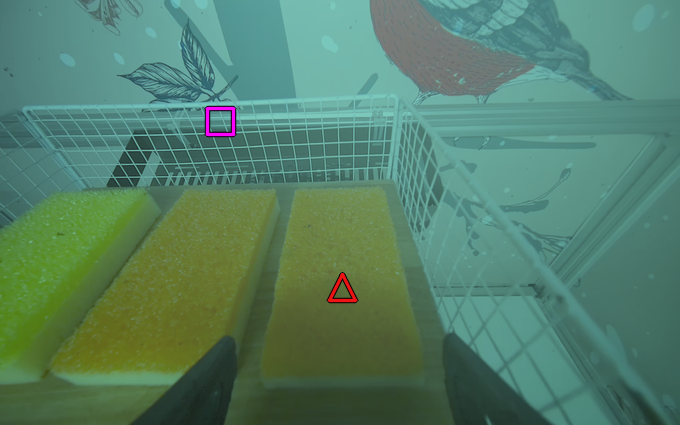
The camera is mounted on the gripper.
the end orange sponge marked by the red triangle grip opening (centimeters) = 6.7
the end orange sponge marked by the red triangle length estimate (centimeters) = 11.5
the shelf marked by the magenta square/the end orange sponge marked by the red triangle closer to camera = end orange sponge
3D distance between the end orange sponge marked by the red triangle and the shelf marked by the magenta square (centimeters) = 30.7
